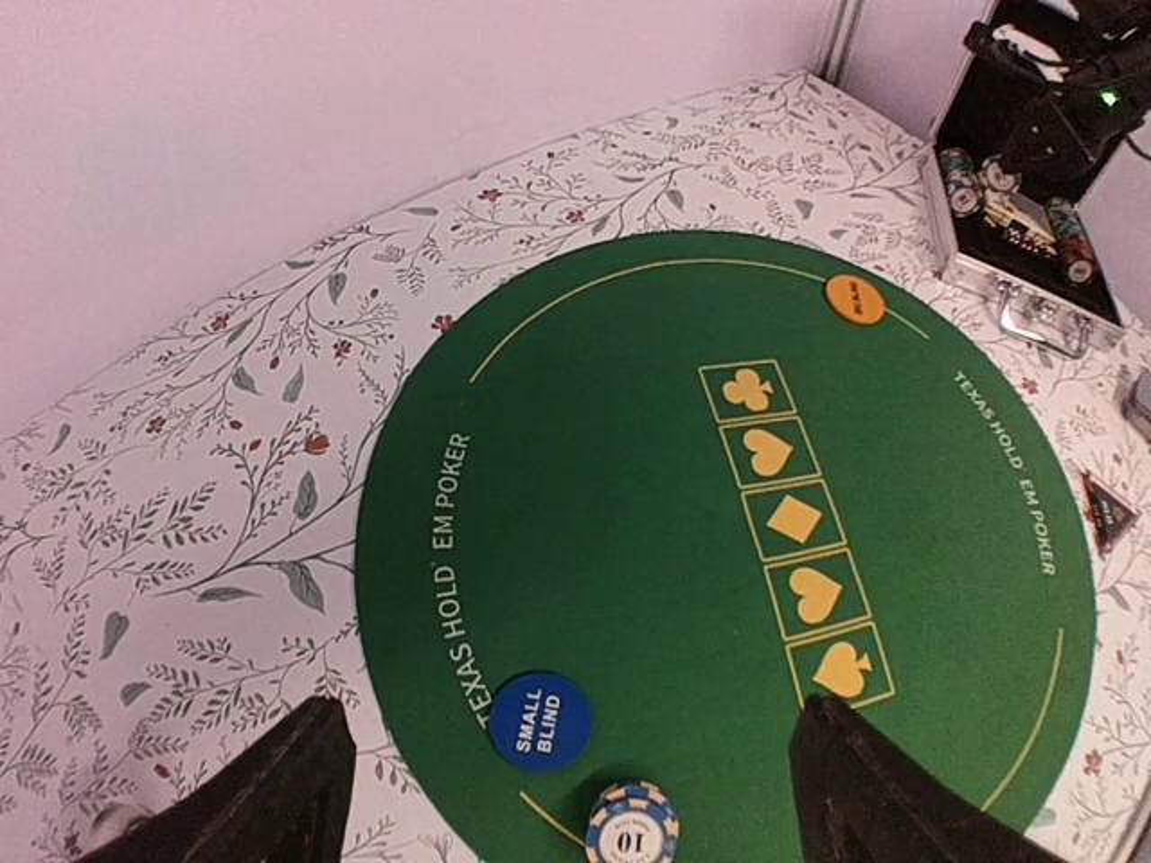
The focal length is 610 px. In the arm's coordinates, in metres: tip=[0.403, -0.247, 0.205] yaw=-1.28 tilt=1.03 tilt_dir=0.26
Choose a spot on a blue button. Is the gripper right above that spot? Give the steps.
Blue button: pixel (542, 714)
Going straight down, the gripper lands at: (553, 765)
Offset right in the image ≈ -0.005 m
Offset up in the image ≈ 0.025 m
Image right, in the arm's axes = (cos(yaw), sin(yaw)) = (cos(-1.28), sin(-1.28)) = (0.287, -0.958)
Image up, in the arm's axes = (-sin(yaw), cos(yaw)) = (0.958, 0.287)
Move = offset right × image right + offset up × image up = -0.005 × (0.287, -0.958) + 0.025 × (0.958, 0.287) = (0.023, 0.012) m
Goal = tip + move = (0.403, -0.247) + (0.023, 0.012) = (0.426, -0.235) m
Length of the move = √(0.023² + 0.012²) = 0.026 m
Lined up (within 0.02 m)? 0.026 ≥ 0.02, so no
